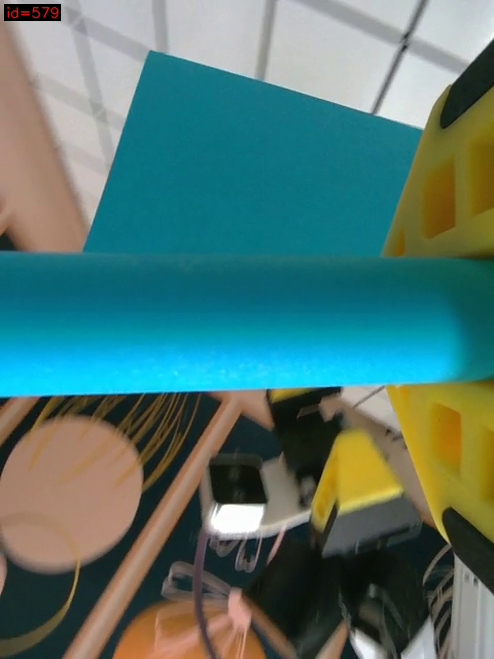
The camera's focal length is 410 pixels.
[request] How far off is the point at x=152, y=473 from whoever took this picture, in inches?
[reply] 30.0
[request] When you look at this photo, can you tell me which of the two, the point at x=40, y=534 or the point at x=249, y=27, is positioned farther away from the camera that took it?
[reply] point at x=40, y=534
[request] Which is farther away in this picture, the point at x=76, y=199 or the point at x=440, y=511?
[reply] point at x=76, y=199
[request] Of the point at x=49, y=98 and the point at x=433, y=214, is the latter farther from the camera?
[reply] no
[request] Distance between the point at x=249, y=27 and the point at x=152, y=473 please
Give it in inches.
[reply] 27.6
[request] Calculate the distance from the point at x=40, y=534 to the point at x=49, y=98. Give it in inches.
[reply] 27.0
